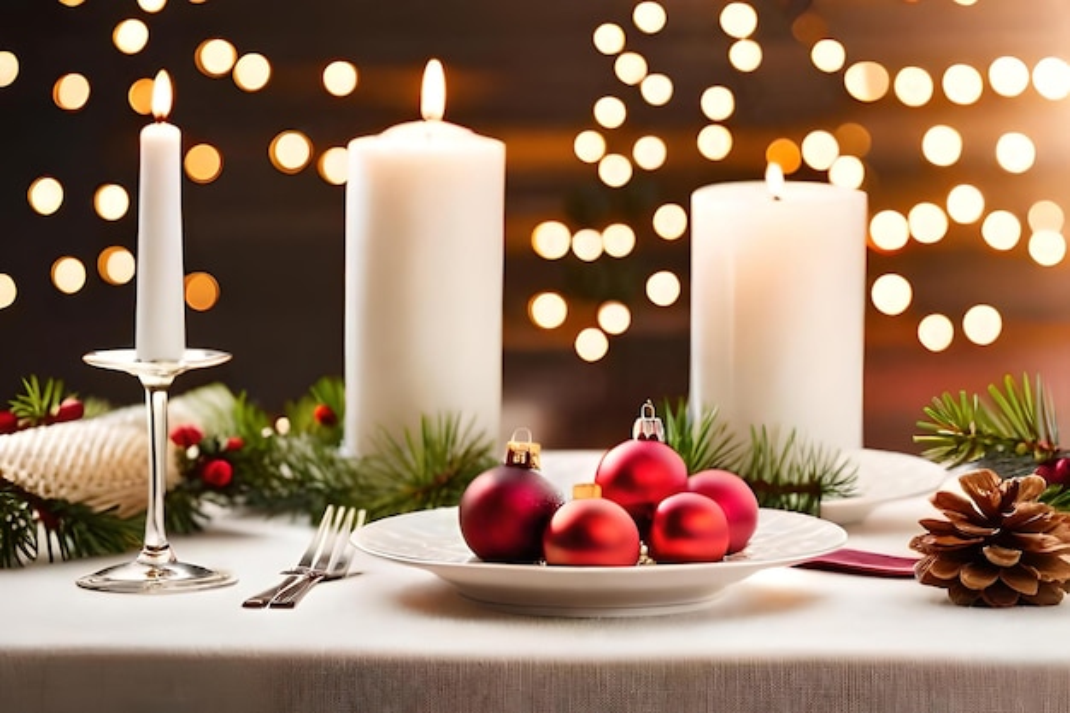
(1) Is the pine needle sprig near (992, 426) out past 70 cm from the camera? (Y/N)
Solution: Y
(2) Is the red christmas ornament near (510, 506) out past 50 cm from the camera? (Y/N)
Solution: Y
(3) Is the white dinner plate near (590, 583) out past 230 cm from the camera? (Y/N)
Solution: N
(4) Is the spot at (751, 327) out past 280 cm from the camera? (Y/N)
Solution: N
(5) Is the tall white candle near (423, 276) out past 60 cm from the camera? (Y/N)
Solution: Y
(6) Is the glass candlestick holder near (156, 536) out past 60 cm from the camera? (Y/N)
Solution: Y
